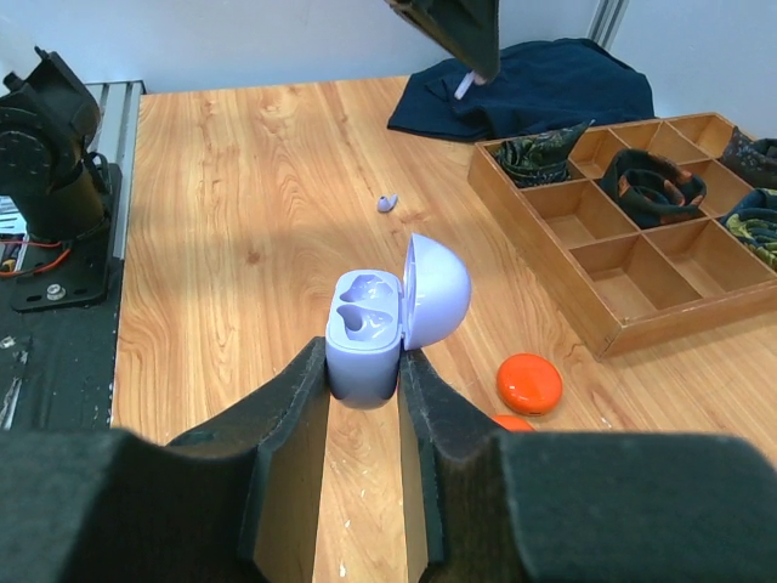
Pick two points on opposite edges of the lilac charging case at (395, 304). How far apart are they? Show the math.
Physical size ≈ 4.6 cm
Edge pixels: (329, 375), (448, 250)
Apparent size = √((448 - 329)² + (375 - 250)²) = 173 px
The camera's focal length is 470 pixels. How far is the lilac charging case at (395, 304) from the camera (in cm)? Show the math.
Distance = focal length × physical size / apparent size = 470 × 4.6 / 173 = 12.5 cm
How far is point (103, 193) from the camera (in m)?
0.477
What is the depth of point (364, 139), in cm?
59.4
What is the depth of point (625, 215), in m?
0.444
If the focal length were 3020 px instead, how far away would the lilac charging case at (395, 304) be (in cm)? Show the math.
Distance = focal length × physical size / apparent size = 3020 × 4.6 / 173 = 80.3 cm
